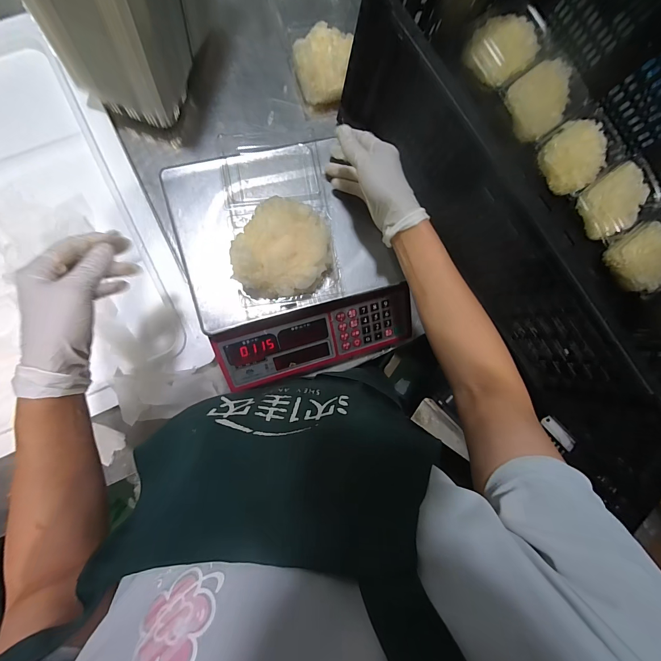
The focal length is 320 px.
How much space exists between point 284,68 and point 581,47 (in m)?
0.487

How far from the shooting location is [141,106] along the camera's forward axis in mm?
451

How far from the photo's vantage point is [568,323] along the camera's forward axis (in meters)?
0.409

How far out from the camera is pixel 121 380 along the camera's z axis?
430 mm

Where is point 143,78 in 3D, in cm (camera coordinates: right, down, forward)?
(-23.9, -32.1, 40.3)

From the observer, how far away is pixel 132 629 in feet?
0.583

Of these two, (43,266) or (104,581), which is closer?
(104,581)

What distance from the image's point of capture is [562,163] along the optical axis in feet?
1.771

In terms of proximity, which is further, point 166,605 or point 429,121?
point 429,121

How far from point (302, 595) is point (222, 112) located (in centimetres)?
63.0

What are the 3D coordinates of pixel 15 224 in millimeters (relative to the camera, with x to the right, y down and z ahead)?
(-444, -149, 446)

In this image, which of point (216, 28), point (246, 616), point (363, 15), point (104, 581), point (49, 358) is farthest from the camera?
point (216, 28)

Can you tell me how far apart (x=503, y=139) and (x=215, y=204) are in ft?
1.752

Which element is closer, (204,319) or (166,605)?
(166,605)

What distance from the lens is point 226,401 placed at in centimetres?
33.6

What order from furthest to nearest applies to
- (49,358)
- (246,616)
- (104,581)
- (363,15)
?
(363,15), (49,358), (104,581), (246,616)

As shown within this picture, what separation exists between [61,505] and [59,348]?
0.140 metres

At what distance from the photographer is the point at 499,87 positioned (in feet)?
1.733

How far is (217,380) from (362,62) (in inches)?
19.67

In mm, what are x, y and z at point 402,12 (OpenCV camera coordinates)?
(75, -329, 327)

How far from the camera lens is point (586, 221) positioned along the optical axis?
56.1cm

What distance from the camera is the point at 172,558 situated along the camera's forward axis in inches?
7.94

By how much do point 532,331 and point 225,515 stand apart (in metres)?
0.475
